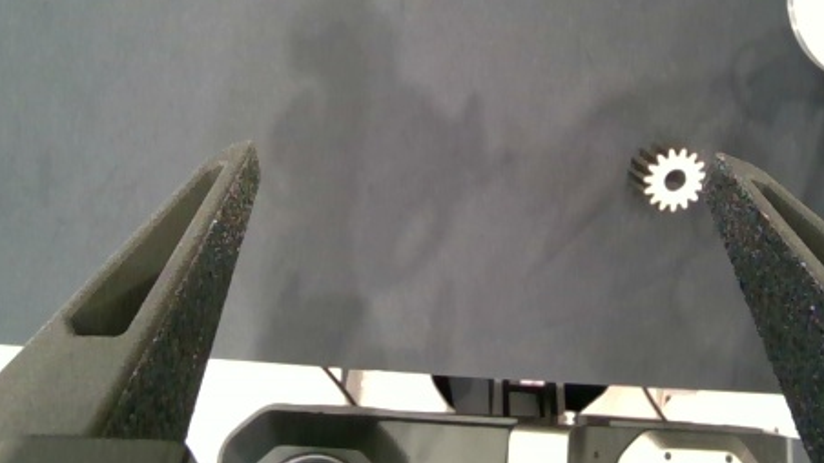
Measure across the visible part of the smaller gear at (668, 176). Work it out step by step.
Physical size ≈ 3.9 cm
Opposite edges: (668, 150), (668, 210)
Size in the image = 210 - 150 = 60 px
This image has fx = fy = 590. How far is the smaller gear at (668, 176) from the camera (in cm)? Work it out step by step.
Distance from the camera = focal length · physical size / size in the image = 590 · 3.9 / 60 = 38.4 cm
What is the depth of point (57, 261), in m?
0.376
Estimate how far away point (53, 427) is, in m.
0.063
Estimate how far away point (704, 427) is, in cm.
53.6
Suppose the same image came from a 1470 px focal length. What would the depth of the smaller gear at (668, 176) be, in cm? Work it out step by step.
Distance from the camera = focal length · physical size / size in the image = 1470 · 3.9 / 60 = 95.5 cm
